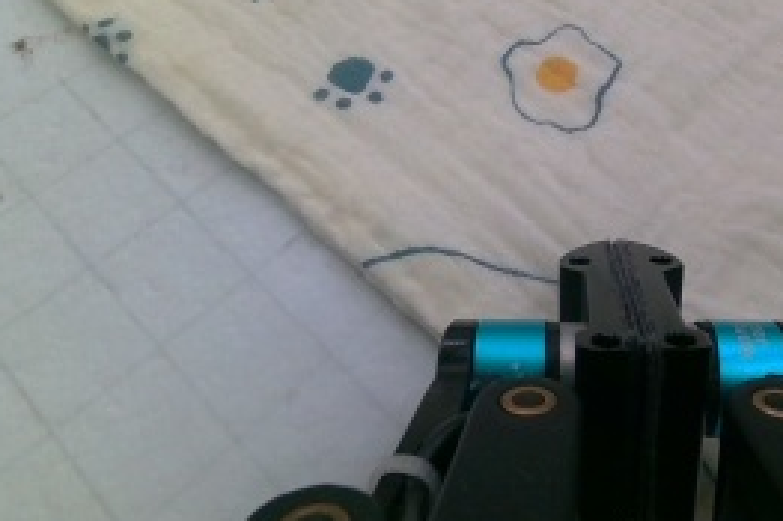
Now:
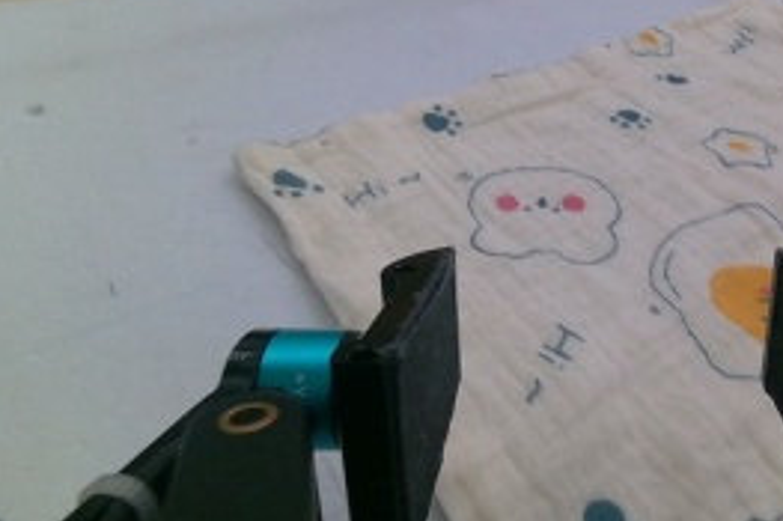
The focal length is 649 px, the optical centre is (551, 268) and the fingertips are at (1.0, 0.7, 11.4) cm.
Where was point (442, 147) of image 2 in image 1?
out of view
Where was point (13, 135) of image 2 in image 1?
out of view
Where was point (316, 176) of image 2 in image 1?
out of view
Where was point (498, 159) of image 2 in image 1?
out of view
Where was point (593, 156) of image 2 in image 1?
out of view
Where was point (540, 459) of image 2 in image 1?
[273, 46]
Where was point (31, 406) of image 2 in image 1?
out of view
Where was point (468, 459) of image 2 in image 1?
[184, 51]
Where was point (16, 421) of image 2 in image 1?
out of view
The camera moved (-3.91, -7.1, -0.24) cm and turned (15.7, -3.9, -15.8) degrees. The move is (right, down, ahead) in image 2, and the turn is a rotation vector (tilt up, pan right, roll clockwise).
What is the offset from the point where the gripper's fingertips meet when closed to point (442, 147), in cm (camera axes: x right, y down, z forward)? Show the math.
In image 1: out of view, so can't triangulate
Depth by eye ≈ 24.7 cm
Right of the camera = (x − centre x) × depth ÷ focal length = (442 − 551) × 24.7 ÷ 649 = -4.1 cm
Down from the camera = (y − centre y) × depth ÷ focal length = (147 − 268) × 24.7 ÷ 649 = -4.6 cm
Offset = (right, down, depth) − fingertips = (-4.1, -4.6, 24.7) − (1.0, 0.7, 11.4) = (-5.1, -5.3, 13.3) cm
If I closed now, would that point be between the fingertips? no
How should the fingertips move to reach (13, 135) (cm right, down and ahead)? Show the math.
In image 1: out of view, so can't triangulate
Depth by eye ≈ 22.1 cm
Right of the camera ≈ -18.6 cm
Down from the camera ≈ -4.6 cm
Offset = (right, down, depth) − fingertips = (-18.6, -4.6, 22.1) − (1.0, 0.7, 11.4) = (-19.6, -5.3, 10.7) cm
If I closed now, would that point be between the fingertips? no
